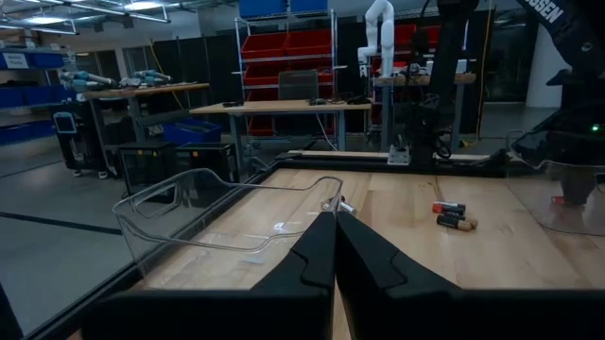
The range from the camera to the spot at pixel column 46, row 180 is 354 centimetres.
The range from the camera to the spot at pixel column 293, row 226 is 52 centimetres.
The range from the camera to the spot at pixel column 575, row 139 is 47 centimetres.
